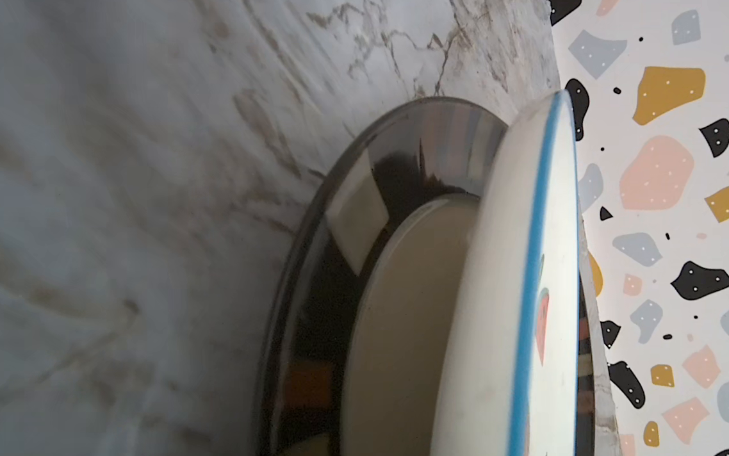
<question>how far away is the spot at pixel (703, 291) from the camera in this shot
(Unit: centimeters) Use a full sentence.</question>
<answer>In camera coordinates, the spot at pixel (703, 291) has a depth of 32 cm.</answer>
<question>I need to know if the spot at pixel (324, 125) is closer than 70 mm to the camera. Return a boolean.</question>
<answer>false</answer>
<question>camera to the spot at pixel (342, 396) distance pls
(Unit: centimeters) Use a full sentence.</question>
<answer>The distance between the lens and the spot at pixel (342, 396) is 12 cm.</answer>
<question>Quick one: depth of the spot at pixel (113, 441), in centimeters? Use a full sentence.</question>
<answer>From the viewpoint of this photo, the spot at pixel (113, 441) is 10 cm away.</answer>
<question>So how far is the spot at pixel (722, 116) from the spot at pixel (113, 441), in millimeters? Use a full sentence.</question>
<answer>The spot at pixel (113, 441) lies at a distance from the spot at pixel (722, 116) of about 402 mm.</answer>
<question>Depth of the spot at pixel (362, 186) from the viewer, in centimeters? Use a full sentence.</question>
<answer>The spot at pixel (362, 186) has a depth from the camera of 13 cm.</answer>
